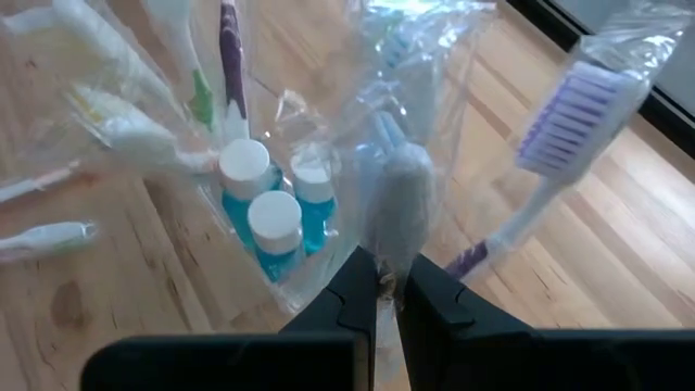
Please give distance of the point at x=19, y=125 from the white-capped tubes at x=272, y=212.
Somewhere around 0.245 metres.
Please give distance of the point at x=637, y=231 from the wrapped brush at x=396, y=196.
Somewhere around 0.287 metres.
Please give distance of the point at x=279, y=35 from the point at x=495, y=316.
Somewhere around 0.326 metres.
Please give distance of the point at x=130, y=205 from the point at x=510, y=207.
Somewhere around 0.274 metres.
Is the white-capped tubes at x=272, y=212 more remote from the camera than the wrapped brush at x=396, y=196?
yes
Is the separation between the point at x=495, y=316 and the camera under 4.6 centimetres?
no
